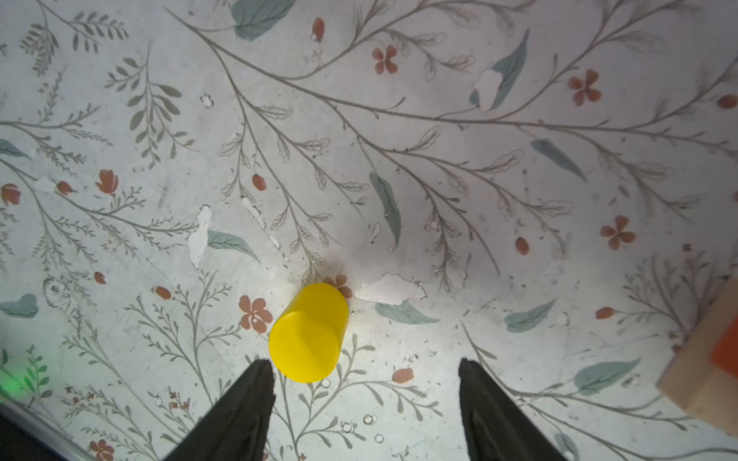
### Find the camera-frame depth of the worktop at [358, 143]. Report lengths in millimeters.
approx. 132 mm

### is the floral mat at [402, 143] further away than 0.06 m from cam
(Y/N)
Y

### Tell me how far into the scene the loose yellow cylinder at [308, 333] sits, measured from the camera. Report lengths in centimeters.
approx. 11.7 cm

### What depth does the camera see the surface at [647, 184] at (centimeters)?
approx. 12.7 cm

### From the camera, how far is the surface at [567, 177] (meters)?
approx. 0.129 m

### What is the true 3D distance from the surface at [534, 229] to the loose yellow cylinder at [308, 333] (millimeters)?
approx. 110 mm

